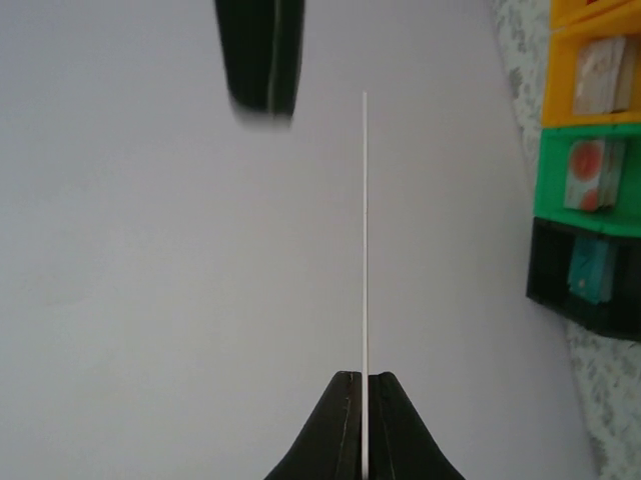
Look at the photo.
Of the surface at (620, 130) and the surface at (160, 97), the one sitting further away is the surface at (160, 97).
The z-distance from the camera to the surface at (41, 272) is 56 centimetres.
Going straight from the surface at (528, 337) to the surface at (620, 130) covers 33 centimetres.
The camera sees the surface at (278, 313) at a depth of 58 centimetres.
